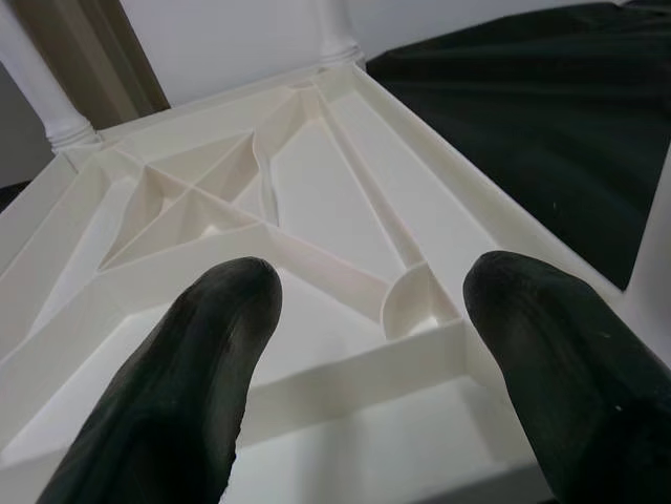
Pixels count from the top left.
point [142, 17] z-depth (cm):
48.3
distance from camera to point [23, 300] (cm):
26.8
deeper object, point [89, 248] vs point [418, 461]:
point [89, 248]
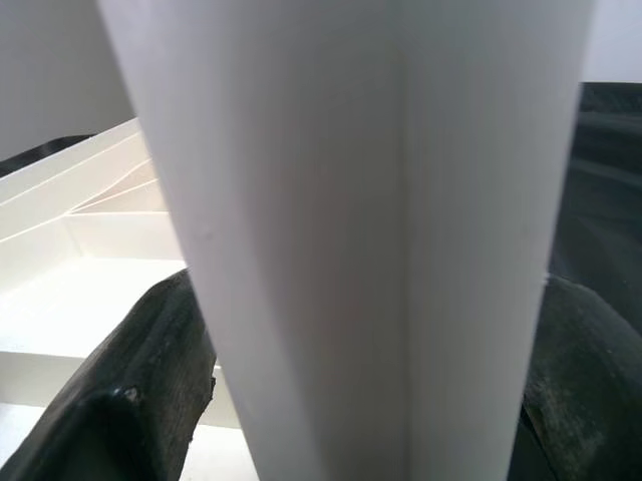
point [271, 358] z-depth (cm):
6.4
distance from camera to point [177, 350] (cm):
6.6
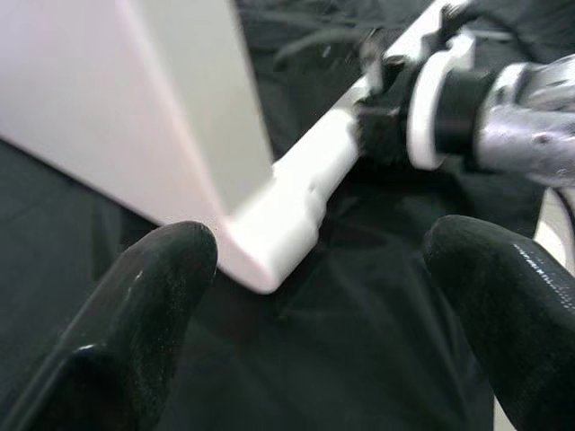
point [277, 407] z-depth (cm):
17.2
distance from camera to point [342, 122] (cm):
23.7
